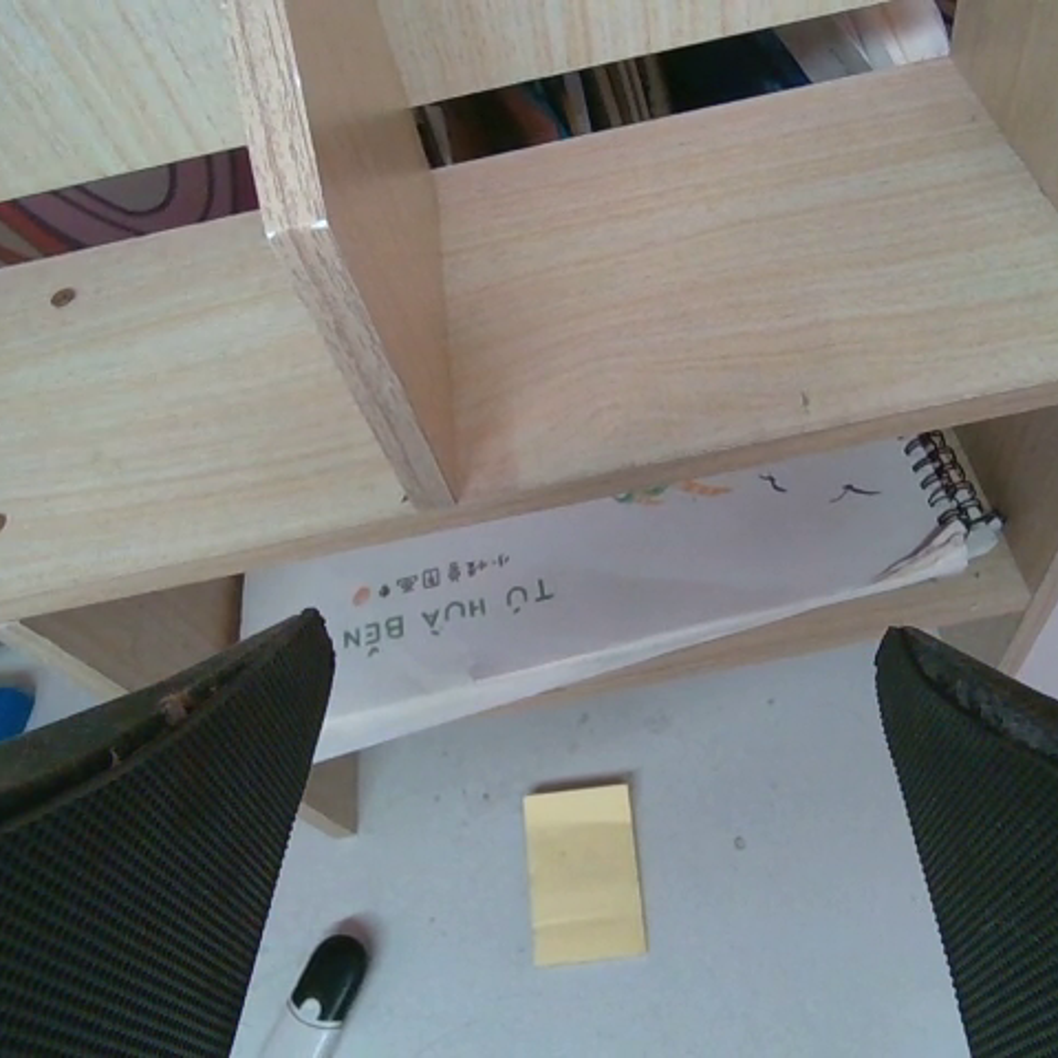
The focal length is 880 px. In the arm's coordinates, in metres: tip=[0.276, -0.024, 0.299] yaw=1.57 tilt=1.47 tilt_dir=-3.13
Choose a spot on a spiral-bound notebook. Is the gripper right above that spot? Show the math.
Spiral-bound notebook: pixel (455, 622)
Where the gripper would land: (711, 941)
Error right in the picture: about -0.084 m
Error up in the picture: about 0.092 m
Picture right, in the arm's axes = (cos(yaw), sin(yaw)) = (cos(1.57), sin(1.57)) = (0.001, 1.000)
Picture up, in the arm's axes = (-sin(yaw), cos(yaw)) = (-1.000, 0.001)
Move = error right * picture right + error up * picture up = -0.084 * (0.001, 1.000) + 0.092 * (-1.000, 0.001) = (-0.092, -0.084) m
Goal = tip + move = (0.276, -0.024) + (-0.092, -0.084) = (0.184, -0.108) m
Distance to move = sqrt((-0.092)^2 + (-0.084)^2) = 0.125 m
Lined up (within 0.02 m)? 0.125 >= 0.02, so no
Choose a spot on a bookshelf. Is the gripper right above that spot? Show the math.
Bookshelf: pixel (995, 241)
Where the gripper would land: (711, 941)
Error right in the picture: about 0.104 m
Error up in the picture: about 0.140 m
Picture right, in the arm's axes = (cos(yaw), sin(yaw)) = (cos(1.57), sin(1.57)) = (0.001, 1.000)
Picture up, in the arm's axes = (-sin(yaw), cos(yaw)) = (-1.000, 0.001)
Move = error right * picture right + error up * picture up = 0.104 * (0.001, 1.000) + 0.140 * (-1.000, 0.001) = (-0.140, 0.104) m
Goal = tip + move = (0.276, -0.024) + (-0.140, 0.104) = (0.136, 0.080) m
Distance to move = sqrt((-0.140)^2 + 0.104^2) = 0.174 m
Lined up (within 0.02 m)? 0.174 >= 0.02, so no
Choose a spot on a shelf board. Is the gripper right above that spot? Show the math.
Shelf board: pixel (827, 265)
Where the gripper would land: (711, 941)
Error right in the picture: about 0.057 m
Error up in the picture: about 0.137 m
Picture right, in the arm's axes = (cos(yaw), sin(yaw)) = (cos(1.57), sin(1.57)) = (0.001, 1.000)
Picture up, in the arm's axes = (-sin(yaw), cos(yaw)) = (-1.000, 0.001)
Move = error right * picture right + error up * picture up = 0.057 * (0.001, 1.000) + 0.137 * (-1.000, 0.001) = (-0.137, 0.057) m
Goal = tip + move = (0.276, -0.024) + (-0.137, 0.057) = (0.139, 0.033) m
Distance to move = sqrt((-0.137)^2 + 0.057^2) = 0.148 m
Lined up (within 0.02 m)? 0.148 >= 0.02, so no
